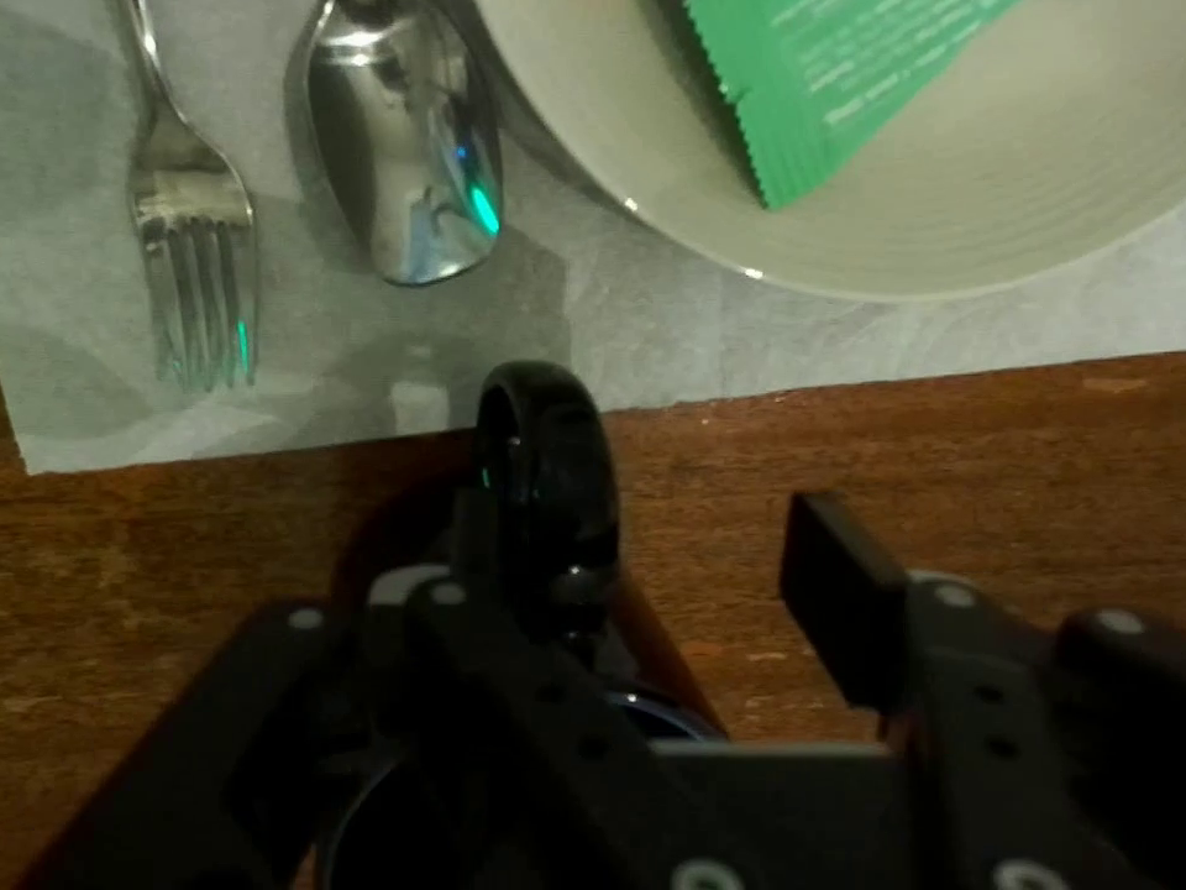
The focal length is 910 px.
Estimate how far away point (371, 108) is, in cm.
18.1
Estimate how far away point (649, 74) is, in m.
0.190
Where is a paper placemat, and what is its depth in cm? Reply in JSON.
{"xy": [593, 298], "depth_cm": 22.2}
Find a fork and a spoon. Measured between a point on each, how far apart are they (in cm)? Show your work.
Fork: pixel (187, 187), depth ≈ 19.6 cm
Spoon: pixel (395, 84), depth ≈ 18.0 cm
Gap across the image ≈ 4.9 cm
Depth gap = 19.6 - 18.0 = 1.6 cm
Straight-line distance = sqrt(gap across the image^2 + depth gap^2) = sqrt(4.9^2 + 1.6^2) = 5.2 cm
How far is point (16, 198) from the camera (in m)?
0.198
